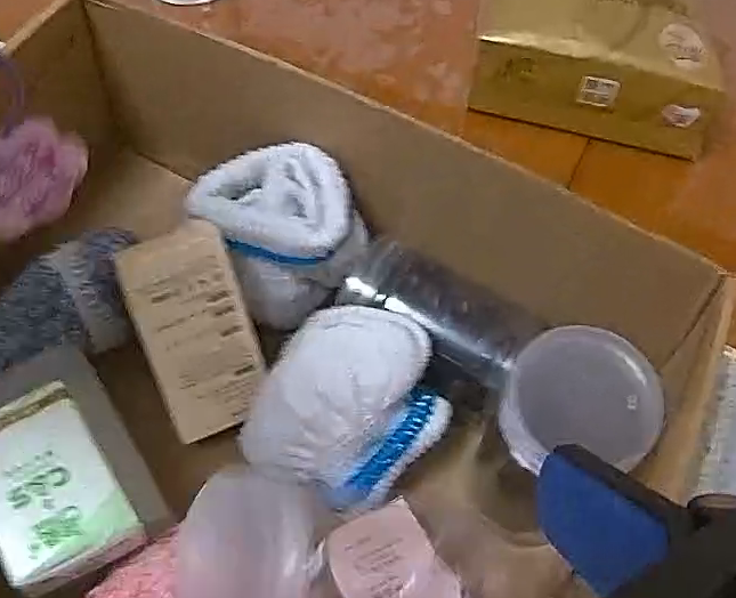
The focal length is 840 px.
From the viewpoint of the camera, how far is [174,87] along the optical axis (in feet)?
1.140

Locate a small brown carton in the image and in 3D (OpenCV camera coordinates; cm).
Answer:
(191,347), at (-6.6, 1.8, 31.2)

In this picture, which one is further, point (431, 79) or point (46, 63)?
point (431, 79)

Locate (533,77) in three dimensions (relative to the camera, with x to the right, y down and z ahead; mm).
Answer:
(85, -111, 414)

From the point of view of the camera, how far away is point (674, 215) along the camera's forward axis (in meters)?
0.422

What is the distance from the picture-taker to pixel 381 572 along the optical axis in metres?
0.290

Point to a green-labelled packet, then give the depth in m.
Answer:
(59,495), 0.258 m

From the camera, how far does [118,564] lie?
265 mm

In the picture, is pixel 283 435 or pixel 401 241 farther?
pixel 401 241

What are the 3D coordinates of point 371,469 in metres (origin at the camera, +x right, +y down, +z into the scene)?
(0.002, 0.062, 0.305)

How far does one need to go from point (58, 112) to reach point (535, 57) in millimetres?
230

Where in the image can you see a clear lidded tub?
(584,398)

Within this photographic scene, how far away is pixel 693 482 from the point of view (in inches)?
13.59

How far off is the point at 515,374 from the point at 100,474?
137mm

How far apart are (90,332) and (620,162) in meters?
0.283

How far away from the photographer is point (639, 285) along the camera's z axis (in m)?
0.297

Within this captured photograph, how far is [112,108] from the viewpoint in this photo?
38.7cm

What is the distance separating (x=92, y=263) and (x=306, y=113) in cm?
10.0

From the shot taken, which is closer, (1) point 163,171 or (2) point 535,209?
(2) point 535,209

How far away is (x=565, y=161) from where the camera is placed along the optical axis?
1.424 ft
